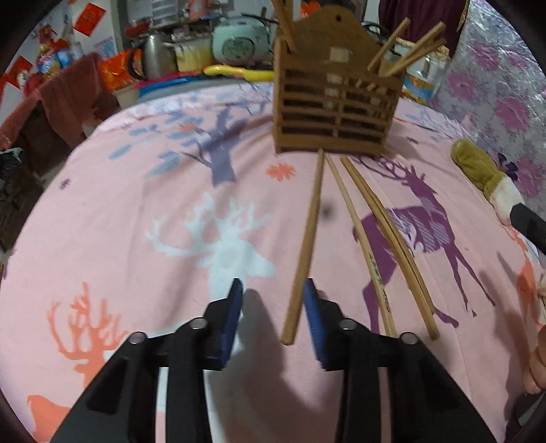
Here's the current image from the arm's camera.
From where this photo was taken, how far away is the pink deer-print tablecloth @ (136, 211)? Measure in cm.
Roughly 16.7 centimeters.
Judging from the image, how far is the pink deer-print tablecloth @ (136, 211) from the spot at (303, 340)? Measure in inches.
My estimate is 7.0 inches.
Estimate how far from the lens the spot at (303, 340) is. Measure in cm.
About 11.6 centimeters from the camera.
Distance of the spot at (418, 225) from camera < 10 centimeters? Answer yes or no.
No
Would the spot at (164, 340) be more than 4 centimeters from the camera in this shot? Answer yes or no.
Yes
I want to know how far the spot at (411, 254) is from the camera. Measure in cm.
It's roughly 15.5 centimeters from the lens.
